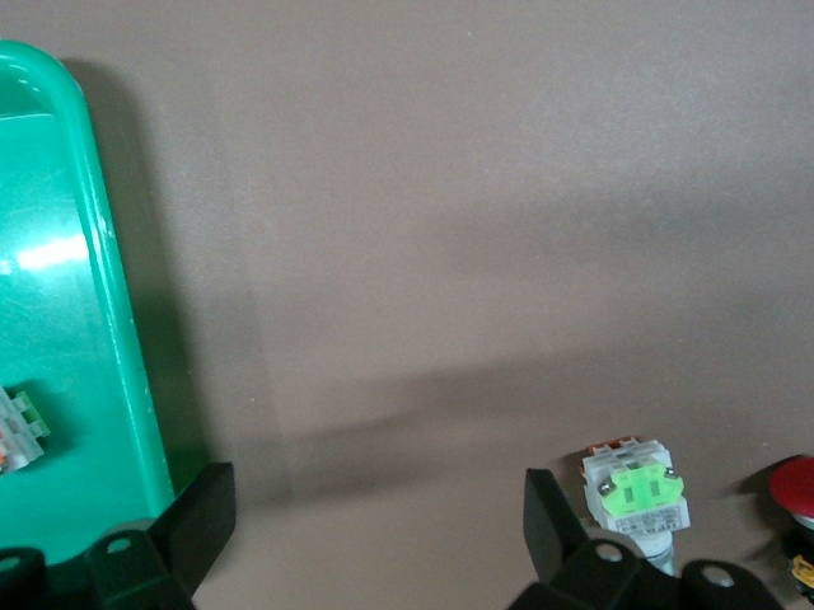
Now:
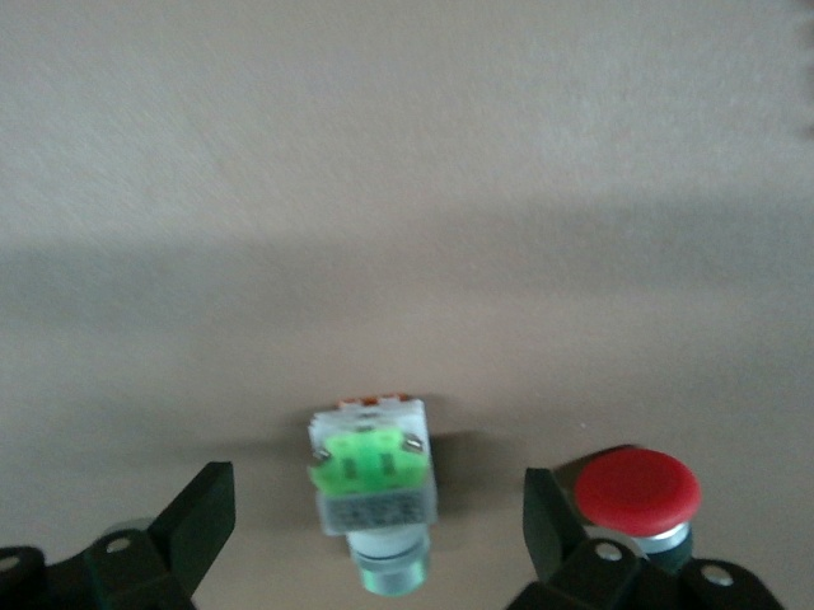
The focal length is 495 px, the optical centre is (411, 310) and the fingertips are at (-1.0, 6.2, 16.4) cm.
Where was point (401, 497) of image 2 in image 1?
[666, 510]
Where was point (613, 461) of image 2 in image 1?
[795, 468]
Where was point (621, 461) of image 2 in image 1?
[799, 467]
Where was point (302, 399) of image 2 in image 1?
[561, 450]
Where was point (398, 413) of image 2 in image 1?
[648, 451]
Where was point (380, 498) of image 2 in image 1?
[651, 513]
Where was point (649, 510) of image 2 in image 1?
out of view
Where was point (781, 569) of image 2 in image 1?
out of view
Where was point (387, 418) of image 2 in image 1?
[643, 456]
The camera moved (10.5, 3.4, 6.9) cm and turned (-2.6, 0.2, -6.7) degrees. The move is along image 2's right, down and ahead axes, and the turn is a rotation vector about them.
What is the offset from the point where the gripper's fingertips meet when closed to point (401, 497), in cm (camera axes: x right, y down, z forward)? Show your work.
Match in image 1: (666, 510)
Lens distortion: small
Corrected for the turn = (666, 510) rotated by (2.6, -0.2, 6.7) degrees = (636, 512)
Shift in x = 636 - 401 = 235 px
Pixels from centre = 636 - 411 = 225 px
Depth = (focal length * move right - pixels from centre * move ahead) / shift = (495 * 10.5 - 225 * 6.9) / 235 = (5197.5 - 1552.5) / 235 = 3645 / 235 = 15.5 cm
Right of the camera = (x - centre x) * depth / focal length = (401 - 411) * 15.5 / 495 = -0.3 cm
Down from the camera = (y - centre y) * depth / focal length = (497 - 310) * 15.5 / 495 = 5.9 cm
Offset = (right, down, depth) - fingertips = (-0.3, 5.9, 15.5) - (-1.0, 6.2, 16.4) = (0.7, -0.3, -0.9) cm
Would the fingertips close on that exact spot? yes
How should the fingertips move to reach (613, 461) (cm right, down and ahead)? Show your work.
Match in image 1: (795, 468)
Lens distortion: small
Corrected for the turn = (795, 468) rotated by (2.6, -0.2, 6.7) degrees = (767, 486)
Shift in x = 767 - 613 = 154 px
Pixels from centre = 767 - 411 = 356 px
Depth = (focal length * move right - pixels from centre * move ahead) / shift = (495 * 10.5 - 356 * 6.9) / 154 = (5197.5 - 2456.4) / 154 = 2741.1 / 154 = 17.8 cm
Right of the camera ≈ 7.4 cm
Down from the camera ≈ 5.5 cm
Offset = (right, down, depth) - fingertips = (7.4, 5.5, 17.8) - (-1.0, 6.2, 16.4) = (8.4, -0.7, 1.4) cm
Would the fingertips close on that exact spot? no
